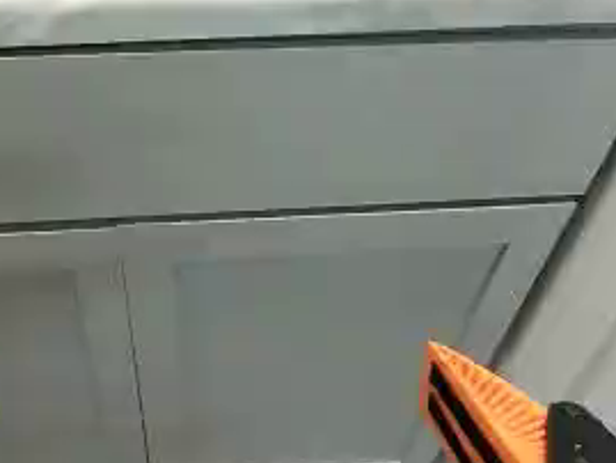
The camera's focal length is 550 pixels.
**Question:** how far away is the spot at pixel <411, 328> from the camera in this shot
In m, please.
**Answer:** 0.691 meters

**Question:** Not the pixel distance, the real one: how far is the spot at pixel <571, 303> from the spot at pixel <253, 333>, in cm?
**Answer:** 34.8 centimeters

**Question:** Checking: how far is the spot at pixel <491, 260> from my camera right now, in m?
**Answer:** 0.637 meters

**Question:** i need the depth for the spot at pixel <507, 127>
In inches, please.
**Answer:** 20.4 inches

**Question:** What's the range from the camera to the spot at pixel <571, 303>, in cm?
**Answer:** 66.0 centimeters

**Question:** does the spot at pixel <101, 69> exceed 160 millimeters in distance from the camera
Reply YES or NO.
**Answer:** YES

